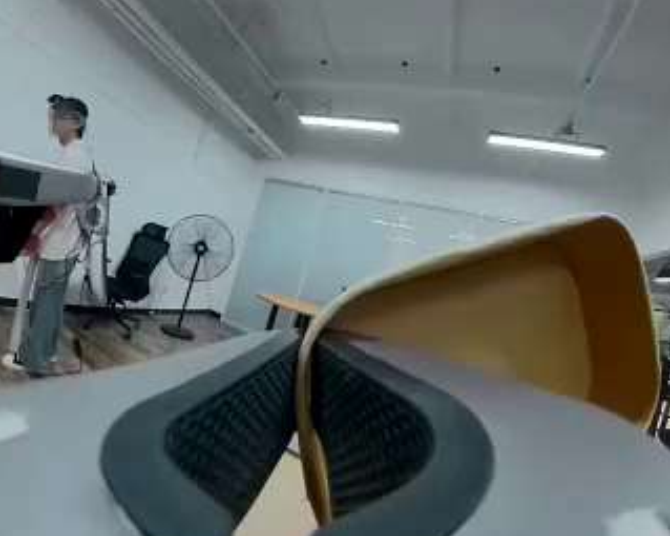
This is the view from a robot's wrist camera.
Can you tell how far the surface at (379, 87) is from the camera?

Approximately 3.62 m.

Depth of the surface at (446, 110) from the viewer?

I'd say 3.87 m.

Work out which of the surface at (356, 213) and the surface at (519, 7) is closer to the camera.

The surface at (519, 7) is in front.

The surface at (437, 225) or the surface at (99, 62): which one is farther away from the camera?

The surface at (437, 225), it's more distant.

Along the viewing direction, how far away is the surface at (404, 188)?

4.48 m.

